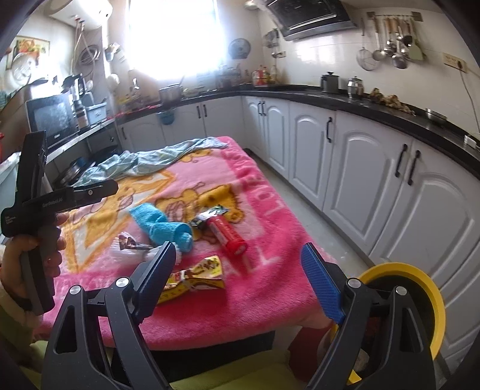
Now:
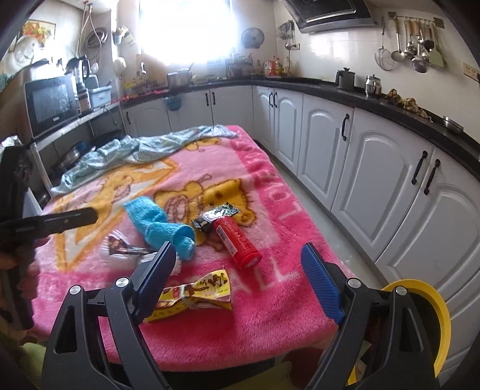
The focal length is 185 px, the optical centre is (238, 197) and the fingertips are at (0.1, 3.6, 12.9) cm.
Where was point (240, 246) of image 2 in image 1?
[230, 237]
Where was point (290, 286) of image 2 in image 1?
[273, 267]
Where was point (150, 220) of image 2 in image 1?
[153, 222]
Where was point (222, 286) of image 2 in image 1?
[215, 268]
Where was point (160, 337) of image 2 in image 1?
[165, 318]
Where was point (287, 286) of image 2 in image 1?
[270, 268]
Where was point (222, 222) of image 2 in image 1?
[214, 219]
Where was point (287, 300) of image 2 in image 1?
[271, 279]
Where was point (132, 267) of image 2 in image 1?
[139, 260]
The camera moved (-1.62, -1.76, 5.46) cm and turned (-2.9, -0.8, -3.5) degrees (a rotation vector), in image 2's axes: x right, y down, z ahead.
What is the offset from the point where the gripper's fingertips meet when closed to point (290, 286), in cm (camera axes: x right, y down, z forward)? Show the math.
In image 1: (273, 267)
Lens distortion: too large to triangulate
Estimated depth ≈ 20.8 cm
Right of the camera ≈ 6.6 cm
Down from the camera ≈ 11.3 cm
Offset = (right, down, depth) − fingertips = (6.6, 11.3, 20.8) − (0.1, 3.6, 12.9) = (6.5, 7.7, 7.9) cm
If I closed now, would that point be between the fingertips? no
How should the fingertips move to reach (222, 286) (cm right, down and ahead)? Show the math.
In image 1: (215, 268)
Lens distortion: too large to triangulate
Estimated depth ≈ 19.6 cm
Right of the camera ≈ -1.9 cm
Down from the camera ≈ 10.4 cm
Offset = (right, down, depth) − fingertips = (-1.9, 10.4, 19.6) − (0.1, 3.6, 12.9) = (-2.0, 6.8, 6.7) cm
If I closed now, would that point be between the fingertips? no
